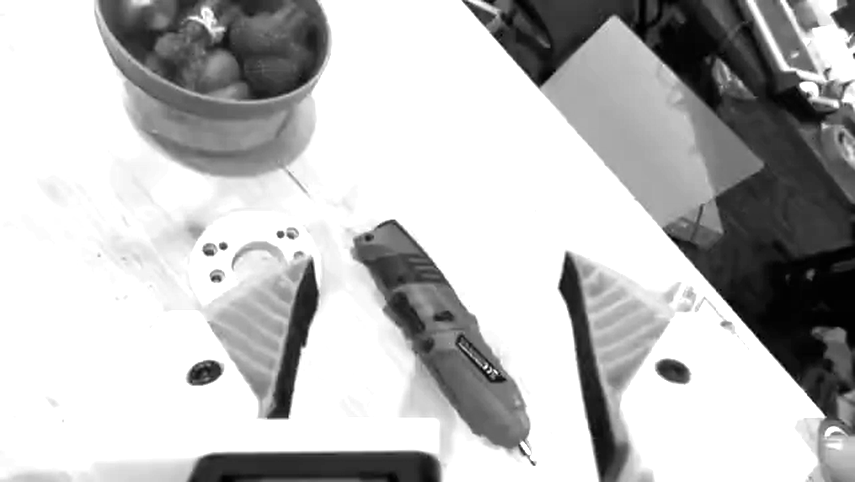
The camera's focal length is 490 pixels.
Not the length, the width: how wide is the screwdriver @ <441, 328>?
5.2 cm.
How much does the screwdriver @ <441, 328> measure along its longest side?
20.1 cm.
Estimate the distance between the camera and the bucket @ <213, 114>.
30.0 cm.
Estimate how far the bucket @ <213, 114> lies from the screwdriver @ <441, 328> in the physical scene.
21.6 cm.
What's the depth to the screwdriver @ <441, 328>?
37.3 cm.
